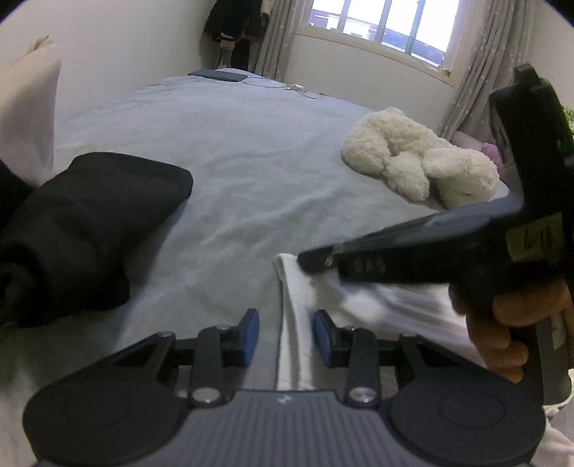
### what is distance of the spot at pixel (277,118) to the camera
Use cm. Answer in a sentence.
In this image, the depth of the spot at pixel (277,118) is roughly 53.2 cm.

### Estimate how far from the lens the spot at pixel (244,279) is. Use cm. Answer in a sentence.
The spot at pixel (244,279) has a depth from the camera of 17.5 cm.

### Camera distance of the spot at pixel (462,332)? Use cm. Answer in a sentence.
The spot at pixel (462,332) sits 15.9 cm from the camera.

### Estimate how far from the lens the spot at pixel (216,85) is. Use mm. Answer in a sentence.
Along the camera's viewing axis, the spot at pixel (216,85) is 814 mm out.

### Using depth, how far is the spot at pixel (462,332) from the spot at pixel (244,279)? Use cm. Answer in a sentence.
The spot at pixel (244,279) lies at a distance from the spot at pixel (462,332) of about 16.4 cm.

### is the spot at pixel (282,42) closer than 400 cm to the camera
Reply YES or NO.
YES.

